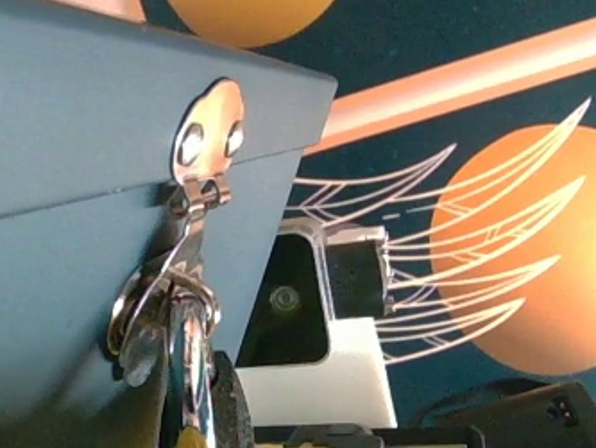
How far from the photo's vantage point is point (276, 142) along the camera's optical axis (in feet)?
0.46

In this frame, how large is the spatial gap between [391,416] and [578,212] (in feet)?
1.66

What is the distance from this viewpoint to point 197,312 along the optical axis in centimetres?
10.2

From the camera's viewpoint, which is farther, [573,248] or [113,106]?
[573,248]

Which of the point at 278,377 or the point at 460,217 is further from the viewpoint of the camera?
the point at 460,217

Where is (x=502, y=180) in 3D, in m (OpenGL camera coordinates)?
(0.184, 0.040, -0.681)

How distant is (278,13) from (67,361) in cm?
62.1

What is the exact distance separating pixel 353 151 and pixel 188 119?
59.3 cm

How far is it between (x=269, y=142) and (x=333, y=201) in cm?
55.6

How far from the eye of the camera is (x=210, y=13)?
2.210 ft

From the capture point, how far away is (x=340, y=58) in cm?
67.4

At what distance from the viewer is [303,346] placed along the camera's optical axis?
0.22 m

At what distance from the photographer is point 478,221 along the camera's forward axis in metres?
0.69

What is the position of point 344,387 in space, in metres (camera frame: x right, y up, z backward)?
(0.014, -0.052, -0.229)

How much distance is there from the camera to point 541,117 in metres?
0.67

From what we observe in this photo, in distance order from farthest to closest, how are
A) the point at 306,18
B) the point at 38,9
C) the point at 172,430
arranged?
the point at 306,18 → the point at 172,430 → the point at 38,9

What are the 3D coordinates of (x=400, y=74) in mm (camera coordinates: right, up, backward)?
(91, 137, -674)

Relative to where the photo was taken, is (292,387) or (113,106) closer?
(113,106)

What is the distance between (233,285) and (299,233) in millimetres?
67

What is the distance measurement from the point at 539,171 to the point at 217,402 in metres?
0.63

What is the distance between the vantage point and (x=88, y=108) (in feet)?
0.24

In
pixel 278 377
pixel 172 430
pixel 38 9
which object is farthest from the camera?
pixel 278 377

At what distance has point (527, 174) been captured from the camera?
0.68 m
